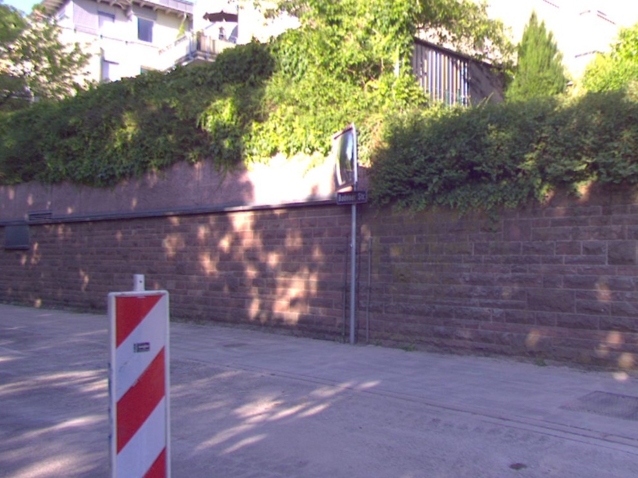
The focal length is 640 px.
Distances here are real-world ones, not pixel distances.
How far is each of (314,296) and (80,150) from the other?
1058 centimetres

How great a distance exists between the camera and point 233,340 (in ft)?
37.8

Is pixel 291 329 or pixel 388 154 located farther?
pixel 291 329

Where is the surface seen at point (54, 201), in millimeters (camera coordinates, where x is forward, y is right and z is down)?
(20139, -7613, -1078)

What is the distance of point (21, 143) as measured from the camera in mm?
21365

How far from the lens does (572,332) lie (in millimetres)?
7671

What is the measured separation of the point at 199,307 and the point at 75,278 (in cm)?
545

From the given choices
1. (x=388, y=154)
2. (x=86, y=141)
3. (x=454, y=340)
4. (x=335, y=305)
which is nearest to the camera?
(x=454, y=340)

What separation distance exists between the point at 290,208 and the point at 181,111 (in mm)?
5011

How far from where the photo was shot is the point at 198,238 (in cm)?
1404

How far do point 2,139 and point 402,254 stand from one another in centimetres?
1755

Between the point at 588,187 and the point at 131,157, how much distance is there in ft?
40.8

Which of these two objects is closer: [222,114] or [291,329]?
[291,329]

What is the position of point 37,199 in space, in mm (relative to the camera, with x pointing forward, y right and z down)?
(20802, -8336, -1151)

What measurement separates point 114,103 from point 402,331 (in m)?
11.5

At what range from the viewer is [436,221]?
9413mm

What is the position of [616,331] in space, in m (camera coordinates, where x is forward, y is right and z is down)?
(7.27, 3.54, 1.07)

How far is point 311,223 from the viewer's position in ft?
37.6

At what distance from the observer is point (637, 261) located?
714 cm

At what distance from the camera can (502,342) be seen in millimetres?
8427

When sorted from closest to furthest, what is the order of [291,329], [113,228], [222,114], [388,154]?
[388,154] < [291,329] < [222,114] < [113,228]

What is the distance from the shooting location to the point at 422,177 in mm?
9570

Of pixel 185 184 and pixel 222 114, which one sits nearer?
pixel 222 114
